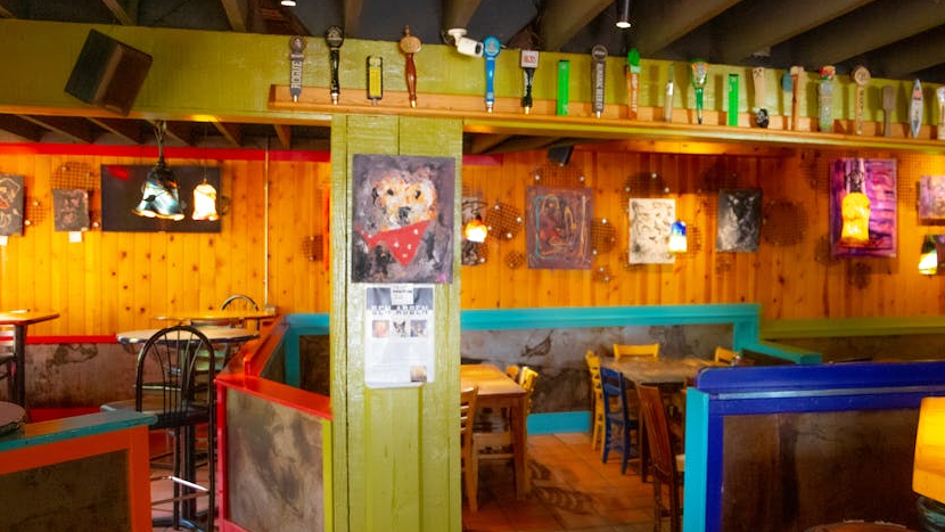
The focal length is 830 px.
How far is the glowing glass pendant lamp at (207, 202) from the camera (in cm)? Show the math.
Opposite edges: (204, 178), (204, 220)
Actual size ~ 36.7 cm
Apparent size = 220 - 178 = 42 px
Distance from the camera = focal length * actual size / apparent size = 830 * 36.7 / 42 = 725.3 cm
